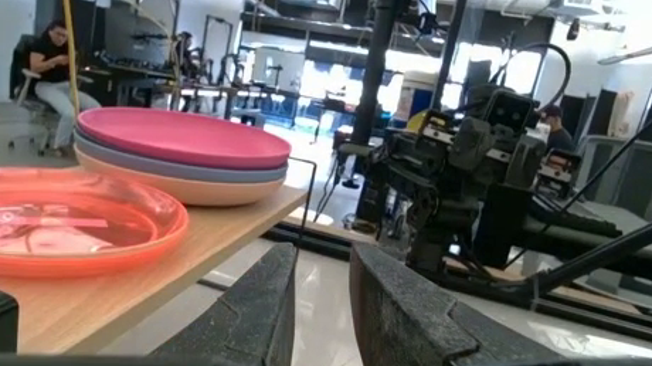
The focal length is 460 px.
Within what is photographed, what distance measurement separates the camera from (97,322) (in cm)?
18.3

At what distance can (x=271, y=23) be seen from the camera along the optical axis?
4425 millimetres

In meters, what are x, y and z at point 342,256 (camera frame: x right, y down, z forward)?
(0.025, 0.119, 0.756)

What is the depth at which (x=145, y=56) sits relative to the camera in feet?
13.257

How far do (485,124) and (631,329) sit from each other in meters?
0.386

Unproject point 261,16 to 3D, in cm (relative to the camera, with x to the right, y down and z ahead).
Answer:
(-63.2, -161.0, 441.1)

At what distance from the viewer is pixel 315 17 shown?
450.8cm

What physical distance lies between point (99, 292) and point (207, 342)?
169 mm

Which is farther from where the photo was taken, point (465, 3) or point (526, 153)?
point (465, 3)

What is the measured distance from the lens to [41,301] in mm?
182

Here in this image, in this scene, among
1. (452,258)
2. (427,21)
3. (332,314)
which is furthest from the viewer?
(427,21)

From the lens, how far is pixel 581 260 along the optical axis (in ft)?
2.332

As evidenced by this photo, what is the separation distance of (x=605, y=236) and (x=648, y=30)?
4388mm

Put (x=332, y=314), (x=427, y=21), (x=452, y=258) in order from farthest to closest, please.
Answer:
(x=427, y=21)
(x=452, y=258)
(x=332, y=314)

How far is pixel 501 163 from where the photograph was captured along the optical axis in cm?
58.6

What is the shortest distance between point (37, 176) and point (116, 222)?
7.9cm

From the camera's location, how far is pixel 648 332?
2.302 ft

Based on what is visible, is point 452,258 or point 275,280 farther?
point 452,258

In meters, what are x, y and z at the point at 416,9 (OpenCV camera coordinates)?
(0.219, -0.429, 1.163)

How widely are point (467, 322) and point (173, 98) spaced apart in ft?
14.343

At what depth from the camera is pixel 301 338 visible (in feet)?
1.608

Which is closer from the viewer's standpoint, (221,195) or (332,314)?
(221,195)

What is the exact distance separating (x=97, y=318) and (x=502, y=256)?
0.967 metres
